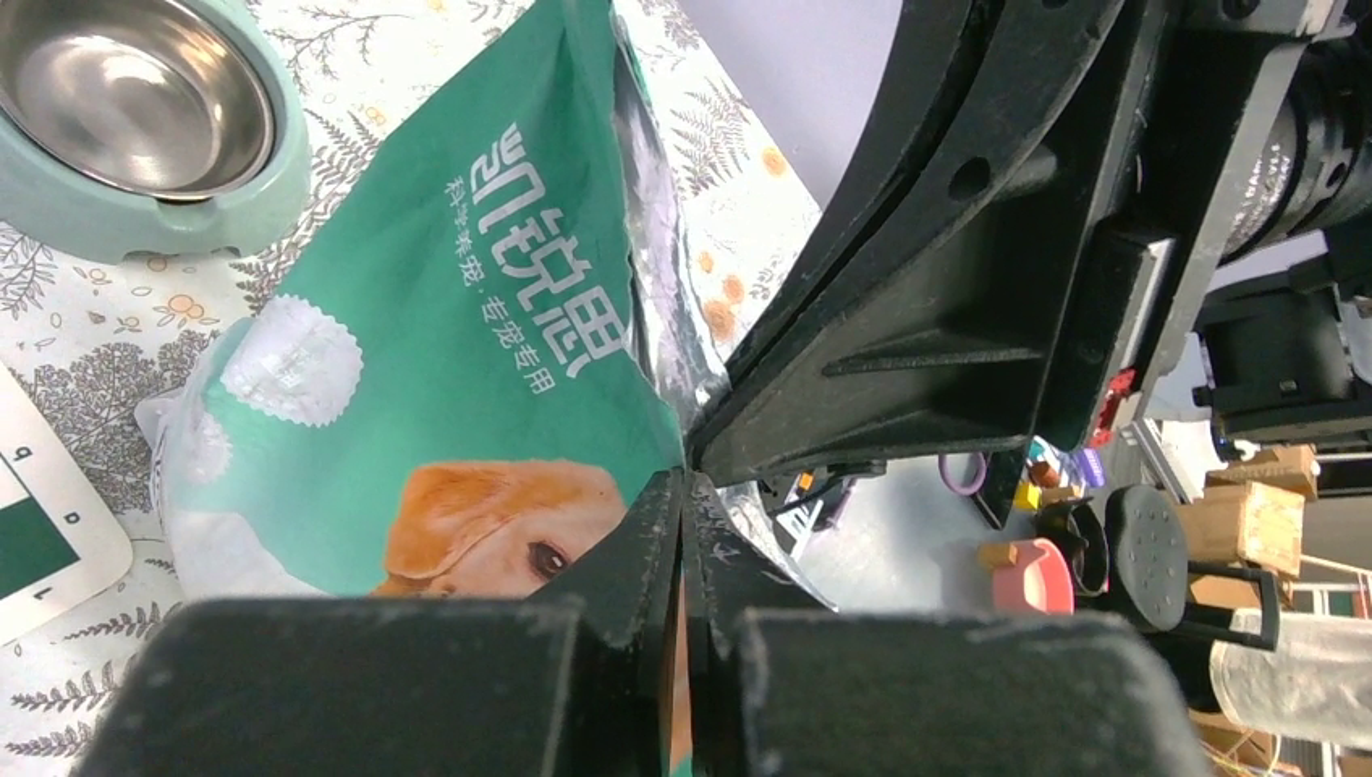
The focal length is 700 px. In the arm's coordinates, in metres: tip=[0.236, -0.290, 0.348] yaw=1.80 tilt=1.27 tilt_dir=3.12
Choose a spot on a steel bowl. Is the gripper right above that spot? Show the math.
Steel bowl: at (130, 88)
Going straight down, the gripper lands at: (320, 564)
Error right in the image: about -0.135 m
Error up in the image: about 0.240 m
Image right, in the arm's axes = (cos(yaw), sin(yaw)) = (cos(1.80), sin(1.80)) = (-0.227, 0.974)
Image up, in the arm's axes = (-sin(yaw), cos(yaw)) = (-0.974, -0.227)
Move = error right * image right + error up * image up = -0.135 * (-0.227, 0.974) + 0.240 * (-0.974, -0.227) = (-0.203, -0.186) m
Goal = tip + move = (0.236, -0.290) + (-0.203, -0.186) = (0.033, -0.476) m
Distance to move = sqrt((-0.203)^2 + (-0.186)^2) = 0.275 m
Lined up (within 0.02 m)? 0.275 >= 0.02, so no
